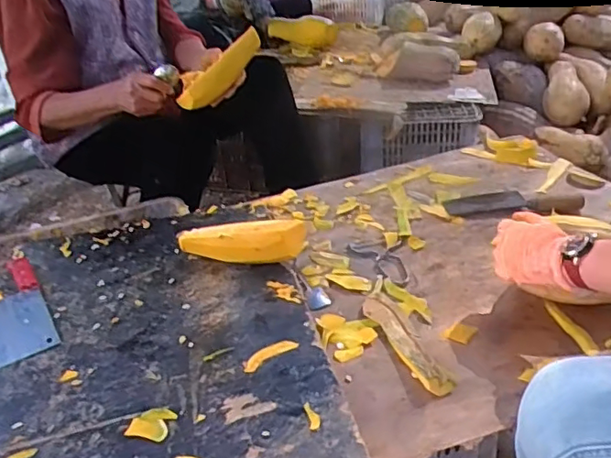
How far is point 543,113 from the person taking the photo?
1.873 meters

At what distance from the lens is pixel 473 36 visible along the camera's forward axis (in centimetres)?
192.3

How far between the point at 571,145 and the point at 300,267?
96.2 centimetres

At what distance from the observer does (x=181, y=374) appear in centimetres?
73.2

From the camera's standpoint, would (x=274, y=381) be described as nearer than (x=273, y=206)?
Yes

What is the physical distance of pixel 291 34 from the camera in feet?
6.853

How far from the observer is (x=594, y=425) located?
19.19 inches

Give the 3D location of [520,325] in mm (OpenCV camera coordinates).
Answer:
(305, 137, 799)

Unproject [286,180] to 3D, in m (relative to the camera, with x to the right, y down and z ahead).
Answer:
(-0.059, -0.150, 1.811)

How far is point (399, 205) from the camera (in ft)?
3.596

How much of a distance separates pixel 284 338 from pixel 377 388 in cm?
14.9

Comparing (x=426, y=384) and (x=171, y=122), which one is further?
(x=171, y=122)

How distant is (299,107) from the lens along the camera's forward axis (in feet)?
5.190

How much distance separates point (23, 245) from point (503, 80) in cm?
151.6

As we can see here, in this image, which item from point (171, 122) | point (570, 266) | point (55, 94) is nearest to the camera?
point (570, 266)

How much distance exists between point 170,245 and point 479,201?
575 millimetres

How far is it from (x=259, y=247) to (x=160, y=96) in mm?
378

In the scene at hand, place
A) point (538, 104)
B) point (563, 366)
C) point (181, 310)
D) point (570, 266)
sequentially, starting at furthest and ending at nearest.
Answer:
point (538, 104) → point (181, 310) → point (570, 266) → point (563, 366)

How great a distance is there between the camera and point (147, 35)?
1.263 meters

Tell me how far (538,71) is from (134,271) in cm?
156.2

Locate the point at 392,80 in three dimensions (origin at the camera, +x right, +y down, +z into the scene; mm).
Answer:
(275, -470, 1807)

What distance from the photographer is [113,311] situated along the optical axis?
33.72 inches

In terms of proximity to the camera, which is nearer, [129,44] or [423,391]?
[423,391]
